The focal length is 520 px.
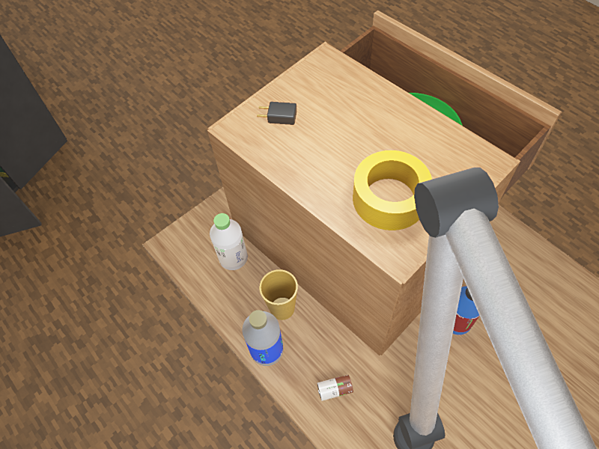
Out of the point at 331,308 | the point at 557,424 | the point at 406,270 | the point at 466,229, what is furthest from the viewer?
the point at 331,308

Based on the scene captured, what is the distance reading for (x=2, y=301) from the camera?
2062 mm

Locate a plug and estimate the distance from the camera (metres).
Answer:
(280,113), 0.885 metres

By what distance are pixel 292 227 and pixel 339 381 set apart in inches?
11.96

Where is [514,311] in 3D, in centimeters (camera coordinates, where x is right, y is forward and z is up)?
(17.8, 43.3, -7.2)

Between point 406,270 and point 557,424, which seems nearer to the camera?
point 557,424

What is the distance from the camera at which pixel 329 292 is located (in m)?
0.986

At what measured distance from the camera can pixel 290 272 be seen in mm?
1084

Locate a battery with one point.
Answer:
(335,388)

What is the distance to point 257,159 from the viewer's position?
86.2cm

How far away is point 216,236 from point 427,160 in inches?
17.04

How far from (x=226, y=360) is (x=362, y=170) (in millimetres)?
1311

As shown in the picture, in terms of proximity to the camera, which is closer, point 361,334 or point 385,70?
point 361,334

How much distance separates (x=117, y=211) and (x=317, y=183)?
5.397ft

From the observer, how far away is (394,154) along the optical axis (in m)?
0.795

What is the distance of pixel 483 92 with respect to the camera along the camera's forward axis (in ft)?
3.190

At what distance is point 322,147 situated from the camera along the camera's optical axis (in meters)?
0.869

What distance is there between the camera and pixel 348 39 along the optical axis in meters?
2.776

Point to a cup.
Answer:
[279, 292]

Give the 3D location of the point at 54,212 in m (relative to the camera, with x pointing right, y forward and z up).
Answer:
(-1.065, 2.273, 0.054)
